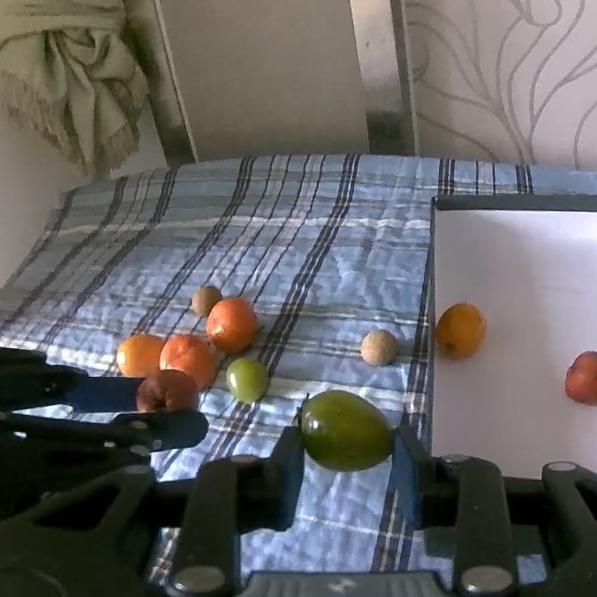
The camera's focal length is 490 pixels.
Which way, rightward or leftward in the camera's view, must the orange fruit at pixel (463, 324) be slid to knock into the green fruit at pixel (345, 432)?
leftward
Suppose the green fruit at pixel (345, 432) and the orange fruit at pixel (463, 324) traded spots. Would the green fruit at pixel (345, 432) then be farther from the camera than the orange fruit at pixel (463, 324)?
yes
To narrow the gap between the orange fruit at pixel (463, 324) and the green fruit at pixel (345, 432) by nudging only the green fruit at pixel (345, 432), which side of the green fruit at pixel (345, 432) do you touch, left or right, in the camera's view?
left
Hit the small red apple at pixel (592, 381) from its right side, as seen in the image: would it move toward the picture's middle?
yes
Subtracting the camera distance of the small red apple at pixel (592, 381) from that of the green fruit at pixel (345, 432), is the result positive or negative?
negative
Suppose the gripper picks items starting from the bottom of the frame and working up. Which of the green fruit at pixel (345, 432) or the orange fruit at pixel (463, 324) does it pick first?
the green fruit
